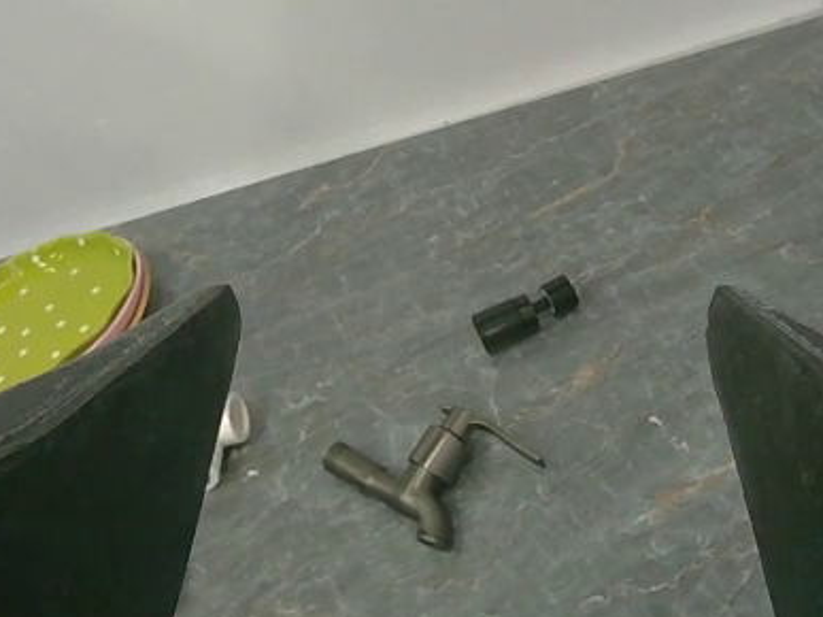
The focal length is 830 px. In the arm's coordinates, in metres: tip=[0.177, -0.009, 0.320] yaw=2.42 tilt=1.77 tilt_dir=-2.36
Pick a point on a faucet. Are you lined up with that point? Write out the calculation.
Faucet: at (439, 454)
Where the gripper would land if lowered straight down: below the picture
Offset right in the picture ≈ -0.121 m
Offset up in the picture ≈ 0.183 m
Picture right, in the arm's axes = (cos(yaw), sin(yaw)) = (cos(2.42), sin(2.42)) = (-0.751, 0.661)
Picture up, in the arm's axes = (-sin(yaw), cos(yaw)) = (-0.661, -0.751)
Move = offset right * picture right + offset up * picture up = -0.121 * (-0.751, 0.661) + 0.183 * (-0.661, -0.751) = (-0.030, -0.217) m
Target = tip + move = (0.177, -0.009) + (-0.030, -0.217) = (0.147, -0.226) m
Distance to move = sqrt((-0.030)^2 + (-0.217)^2) = 0.219 m
Lined up (within 0.02 m)? 0.219 >= 0.02, so no
